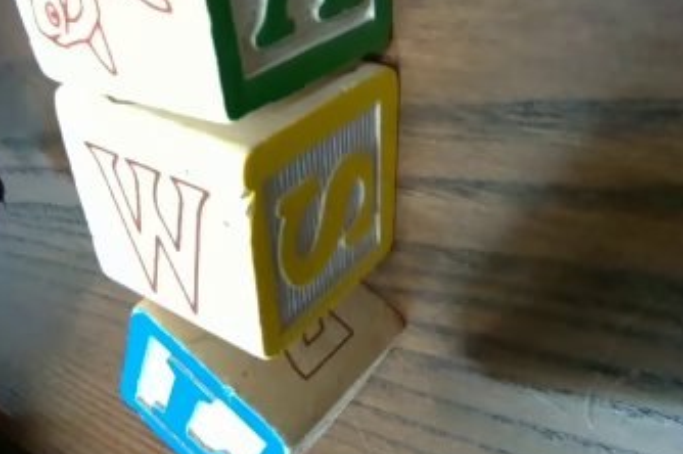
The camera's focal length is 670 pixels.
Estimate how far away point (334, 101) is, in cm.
7.5
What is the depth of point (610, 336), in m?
0.09
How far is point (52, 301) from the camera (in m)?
0.19
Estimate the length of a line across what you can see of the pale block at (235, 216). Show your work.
True size ≈ 4.1 cm
Endpoints: (91, 227), (393, 205)
Size in pixels = √((393 − 91)² + (227 − 205)²) = 303 px
